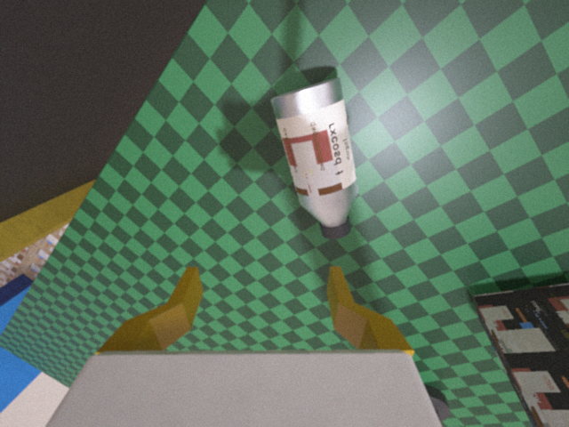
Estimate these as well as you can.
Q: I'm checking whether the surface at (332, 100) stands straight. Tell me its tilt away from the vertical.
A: 41 degrees
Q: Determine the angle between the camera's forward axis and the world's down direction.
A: 33 degrees
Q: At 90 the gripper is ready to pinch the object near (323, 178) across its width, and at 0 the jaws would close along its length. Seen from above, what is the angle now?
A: 73 degrees
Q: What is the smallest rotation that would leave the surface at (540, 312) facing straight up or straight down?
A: 90 degrees
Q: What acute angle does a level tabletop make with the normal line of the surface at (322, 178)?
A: 84 degrees
